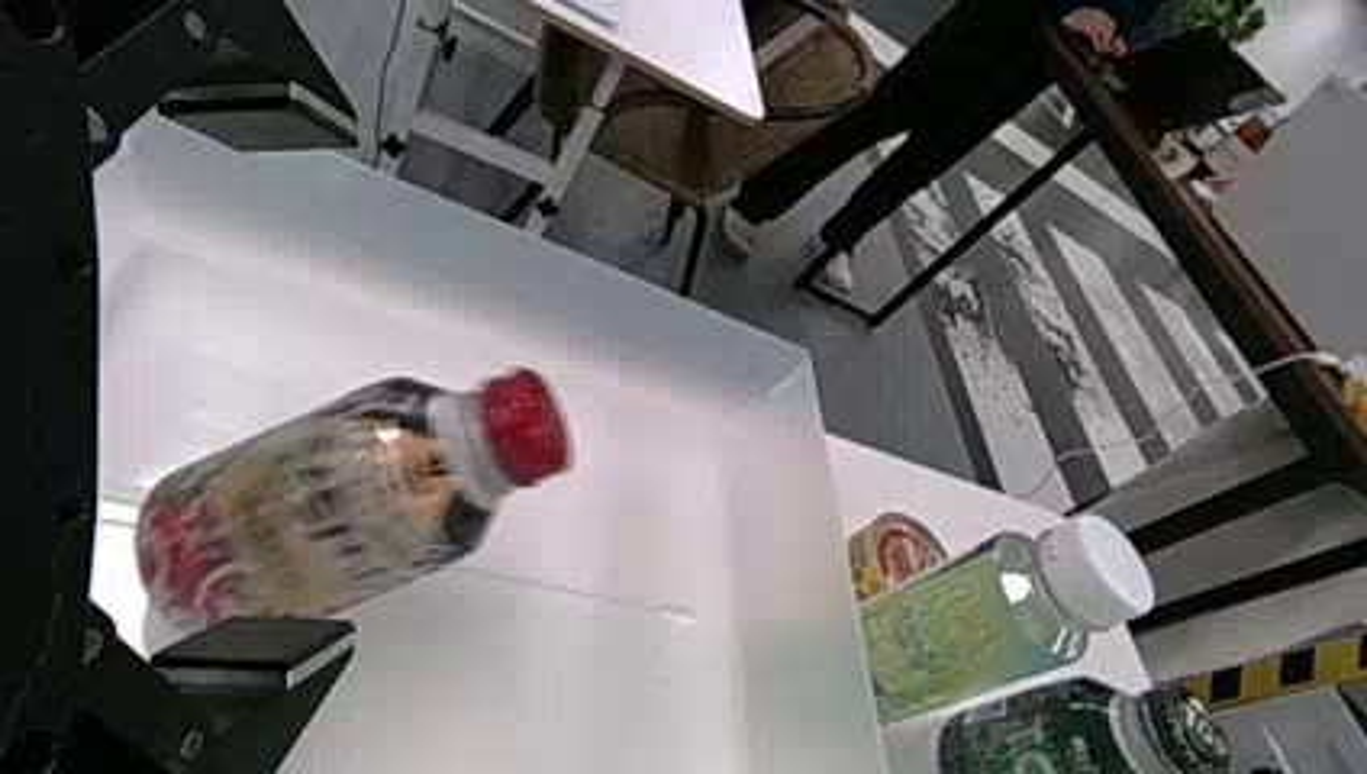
### 1 in of clearance, enough for the bottle seen at (343, 504)?
A: Yes
B: No
B

### How long is the bottle seen at (343, 504)?
A: 5.1 in
B: 3.3 in
C: 2.1 in
A

### Tell me the distance between the camera and the bottle seen at (343, 504).
A: 15.6 in
B: 7.9 in
B

